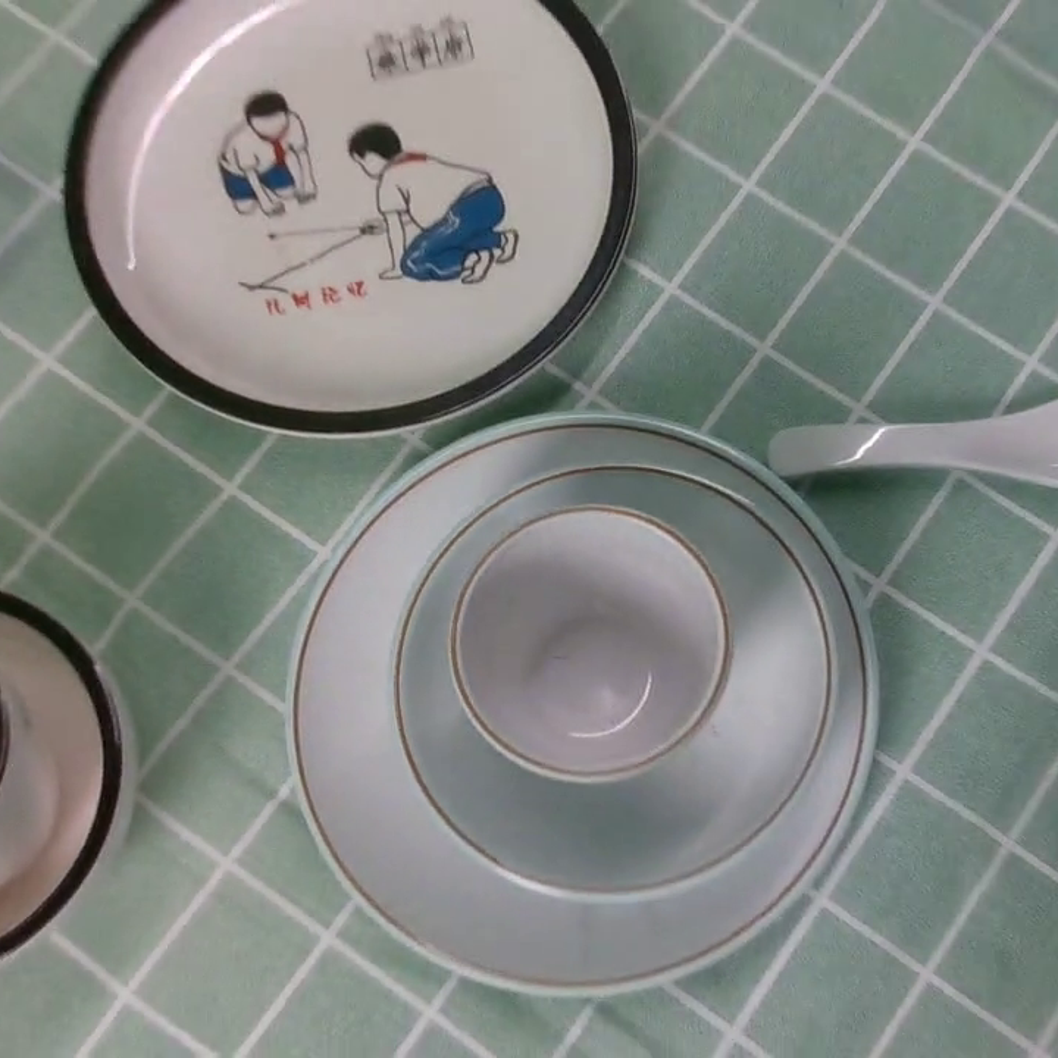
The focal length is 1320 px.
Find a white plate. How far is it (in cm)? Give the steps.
Location: (351, 159)
Edge pixels: (69, 216), (629, 216)
Span in the image = 629 − 69 = 560 px
Physical span ≈ 18.2 cm
Distance = focal length × physical span / span in the image = 1320 × 18.2 / 560 = 42.9 cm
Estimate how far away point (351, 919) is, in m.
0.41
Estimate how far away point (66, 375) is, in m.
0.45
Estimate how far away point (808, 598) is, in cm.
41.6
